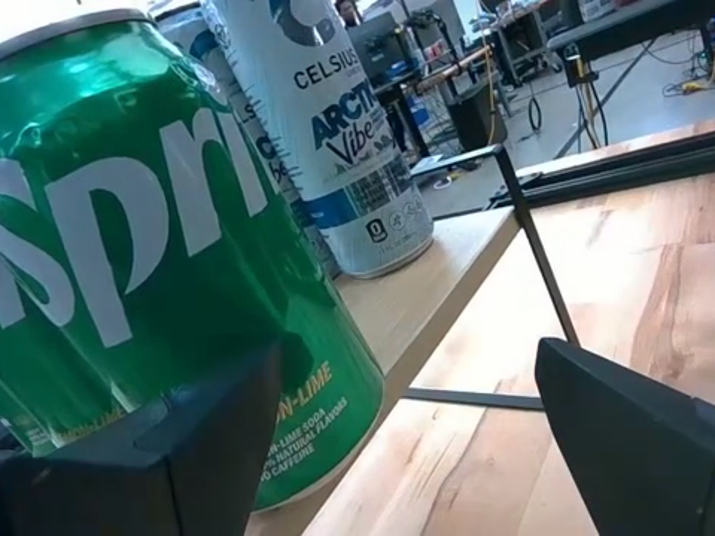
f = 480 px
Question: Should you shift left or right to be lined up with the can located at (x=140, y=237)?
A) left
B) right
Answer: A)

